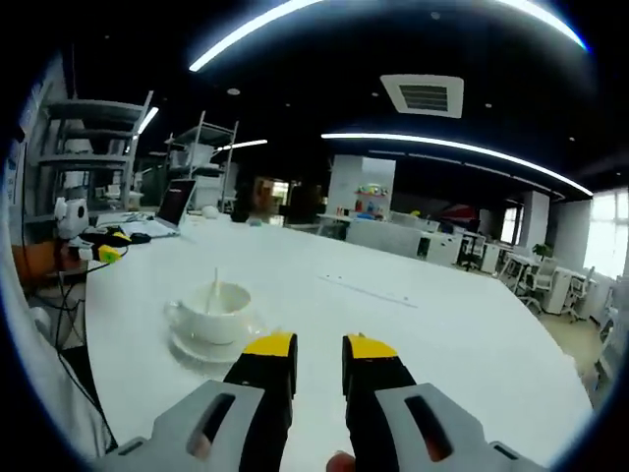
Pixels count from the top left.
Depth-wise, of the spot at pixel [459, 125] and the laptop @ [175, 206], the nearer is the laptop @ [175, 206].
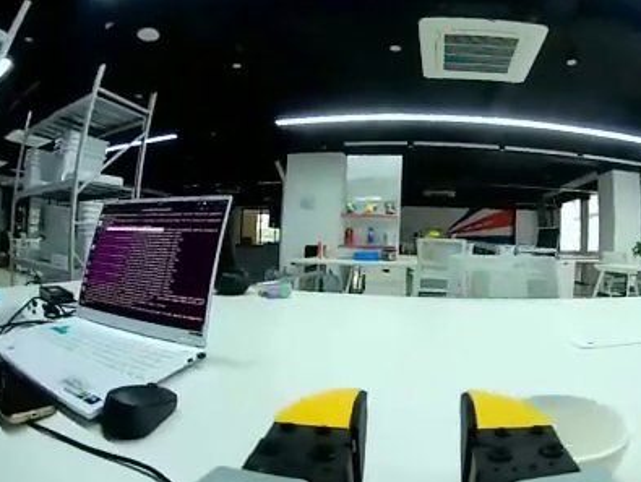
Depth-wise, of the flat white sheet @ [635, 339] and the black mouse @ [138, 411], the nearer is the black mouse.
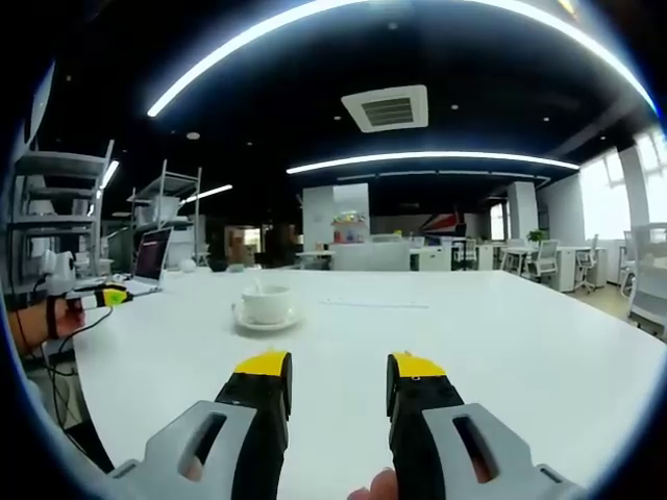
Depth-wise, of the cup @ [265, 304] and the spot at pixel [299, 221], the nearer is the cup @ [265, 304].
